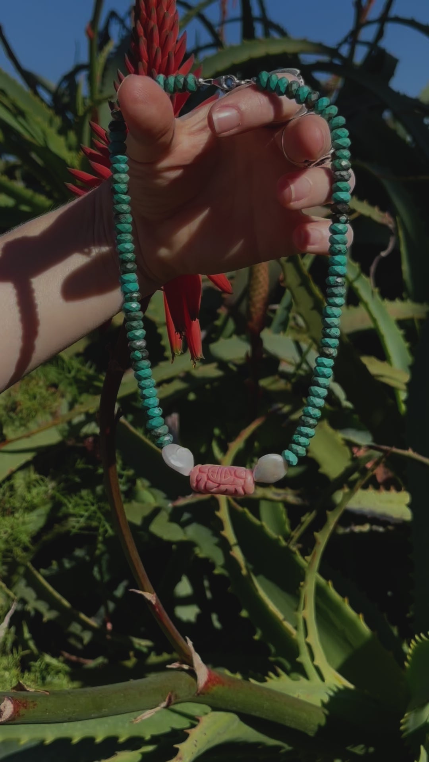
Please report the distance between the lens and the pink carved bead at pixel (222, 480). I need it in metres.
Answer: It's 0.370 m away.
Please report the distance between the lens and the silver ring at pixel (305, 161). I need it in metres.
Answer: It's 0.368 m away.
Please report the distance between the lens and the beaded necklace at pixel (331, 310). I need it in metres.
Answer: It's 0.380 m away.
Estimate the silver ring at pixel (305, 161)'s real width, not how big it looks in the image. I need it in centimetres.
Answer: Probably around 2.3 cm.
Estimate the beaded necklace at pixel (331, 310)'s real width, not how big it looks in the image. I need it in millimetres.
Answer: Probably around 97 mm.
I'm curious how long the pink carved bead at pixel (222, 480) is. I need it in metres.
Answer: around 0.028 m
